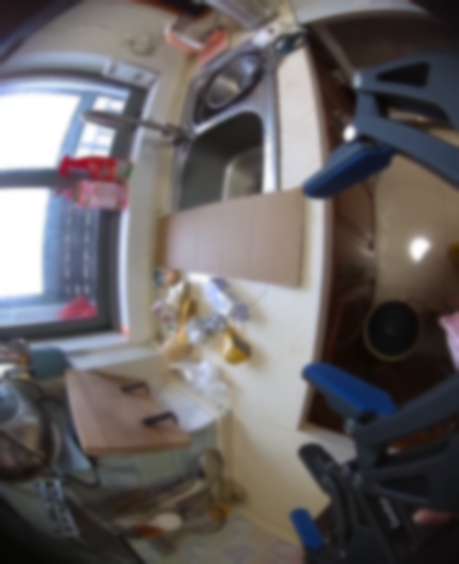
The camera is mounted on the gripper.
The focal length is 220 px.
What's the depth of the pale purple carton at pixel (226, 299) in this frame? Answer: about 402 mm
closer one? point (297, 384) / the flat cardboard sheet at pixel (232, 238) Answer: point (297, 384)
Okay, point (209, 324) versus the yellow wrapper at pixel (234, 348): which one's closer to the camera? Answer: the yellow wrapper at pixel (234, 348)
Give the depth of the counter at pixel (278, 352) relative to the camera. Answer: about 368 mm
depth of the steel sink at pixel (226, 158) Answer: about 648 mm
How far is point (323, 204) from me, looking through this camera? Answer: about 299 mm
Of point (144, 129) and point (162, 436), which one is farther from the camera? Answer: point (144, 129)
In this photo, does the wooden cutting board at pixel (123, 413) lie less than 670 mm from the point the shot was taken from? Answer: yes
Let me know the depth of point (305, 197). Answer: about 315 mm
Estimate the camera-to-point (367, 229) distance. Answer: about 655 mm
